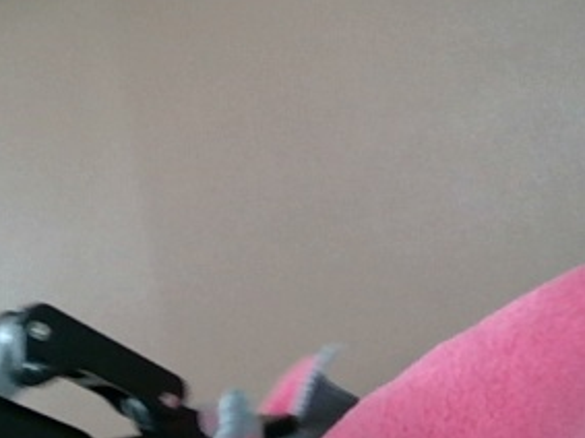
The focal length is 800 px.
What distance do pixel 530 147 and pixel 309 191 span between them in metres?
0.150

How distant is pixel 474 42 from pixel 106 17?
0.306 meters

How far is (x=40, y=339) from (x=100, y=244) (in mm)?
424

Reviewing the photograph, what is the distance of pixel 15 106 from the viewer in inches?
27.60

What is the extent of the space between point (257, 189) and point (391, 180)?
10.3 centimetres

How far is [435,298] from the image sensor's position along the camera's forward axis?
500 millimetres

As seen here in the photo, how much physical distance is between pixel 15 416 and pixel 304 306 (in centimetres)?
34.9

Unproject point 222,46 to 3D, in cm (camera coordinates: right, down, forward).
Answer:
(-5.1, -12.3, 58.7)

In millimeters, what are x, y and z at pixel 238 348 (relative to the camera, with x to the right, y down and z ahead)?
(-39, 94, 576)

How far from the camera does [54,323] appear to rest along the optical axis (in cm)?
23.5

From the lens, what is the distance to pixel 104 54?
0.648 m

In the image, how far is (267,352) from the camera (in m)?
0.563

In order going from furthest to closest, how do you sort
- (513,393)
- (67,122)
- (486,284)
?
1. (67,122)
2. (486,284)
3. (513,393)

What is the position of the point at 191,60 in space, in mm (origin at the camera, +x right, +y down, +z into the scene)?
(-75, -116, 602)

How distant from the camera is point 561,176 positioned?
463 mm

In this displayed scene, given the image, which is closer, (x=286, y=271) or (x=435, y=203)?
(x=435, y=203)

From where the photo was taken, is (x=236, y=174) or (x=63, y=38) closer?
(x=236, y=174)

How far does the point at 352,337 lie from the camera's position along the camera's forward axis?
1.734 feet

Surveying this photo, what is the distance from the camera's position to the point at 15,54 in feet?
2.300

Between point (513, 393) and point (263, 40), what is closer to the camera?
point (513, 393)

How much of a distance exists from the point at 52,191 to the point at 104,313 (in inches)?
4.57

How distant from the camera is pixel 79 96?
2.170ft

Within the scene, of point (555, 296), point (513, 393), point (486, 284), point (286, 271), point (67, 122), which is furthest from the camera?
point (67, 122)
